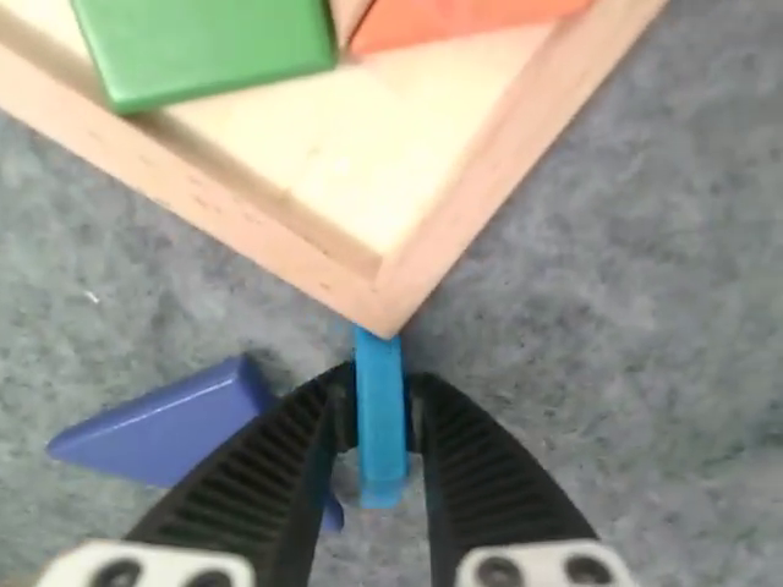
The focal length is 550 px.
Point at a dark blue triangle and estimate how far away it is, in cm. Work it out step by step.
Location: (165, 422)
Endpoints: (91, 469), (270, 392)
Size in pixels = √((270 − 91)² + (469 − 392)²) = 195 px
Actual size ≈ 4.3 cm
Distance = focal length × actual size ÷ size in pixels = 550 × 4.3 ÷ 195 = 12.1 cm
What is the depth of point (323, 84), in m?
0.091
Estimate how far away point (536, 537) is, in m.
0.081
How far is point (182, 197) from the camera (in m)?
0.093
